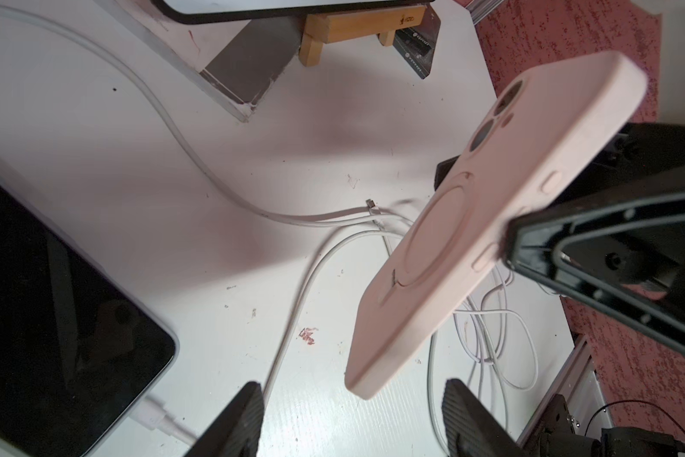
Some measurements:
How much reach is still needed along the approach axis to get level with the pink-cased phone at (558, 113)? ~33 millimetres
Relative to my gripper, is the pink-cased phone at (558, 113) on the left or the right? right
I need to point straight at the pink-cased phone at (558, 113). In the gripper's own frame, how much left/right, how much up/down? 64 millimetres to the right, 77 millimetres up
